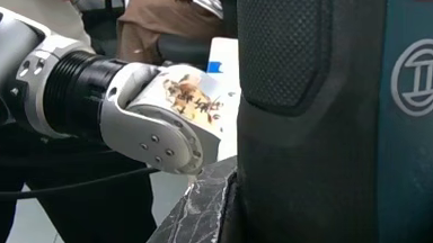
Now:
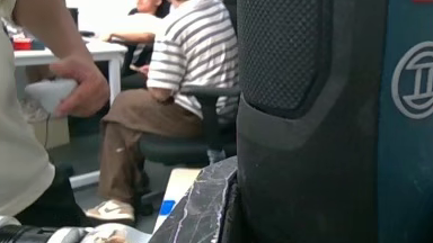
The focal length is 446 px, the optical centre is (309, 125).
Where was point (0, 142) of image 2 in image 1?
[35, 1]
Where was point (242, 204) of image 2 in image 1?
on the gripper
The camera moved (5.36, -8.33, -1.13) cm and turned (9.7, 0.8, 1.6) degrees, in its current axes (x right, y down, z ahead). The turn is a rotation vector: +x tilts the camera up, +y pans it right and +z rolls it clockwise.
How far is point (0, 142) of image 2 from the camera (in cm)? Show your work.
In image 1: (35, 1)
Lens distortion: too large to triangulate
Depth by eye: about 63.8 cm
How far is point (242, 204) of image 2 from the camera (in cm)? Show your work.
In image 1: it moves with the camera, so can't triangulate
Depth by eye: about 7.9 cm
